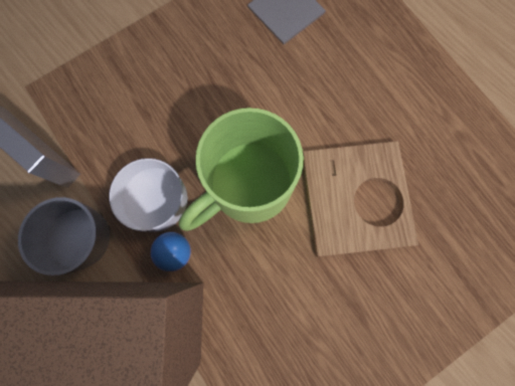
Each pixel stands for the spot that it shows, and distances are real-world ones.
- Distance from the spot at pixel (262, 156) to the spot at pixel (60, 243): 21.3 cm
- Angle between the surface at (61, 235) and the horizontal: 0°
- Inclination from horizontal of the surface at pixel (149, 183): 0°
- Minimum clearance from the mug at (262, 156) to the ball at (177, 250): 1.2 cm
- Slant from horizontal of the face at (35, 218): 87°
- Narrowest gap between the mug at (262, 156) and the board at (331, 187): 1.3 cm
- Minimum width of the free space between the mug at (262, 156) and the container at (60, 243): 7.5 cm
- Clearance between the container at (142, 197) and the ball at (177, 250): 0.6 cm
